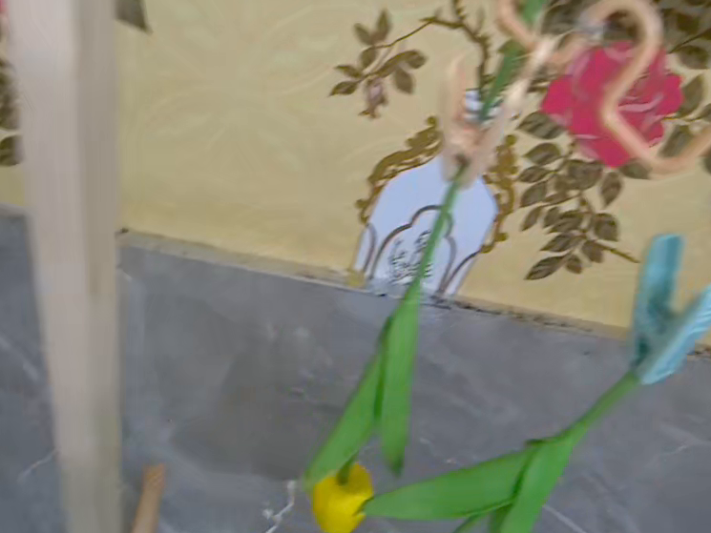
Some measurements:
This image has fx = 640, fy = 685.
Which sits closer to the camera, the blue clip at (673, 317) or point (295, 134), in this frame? the blue clip at (673, 317)
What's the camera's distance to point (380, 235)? 0.664 meters
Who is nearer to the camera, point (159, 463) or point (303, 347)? point (159, 463)
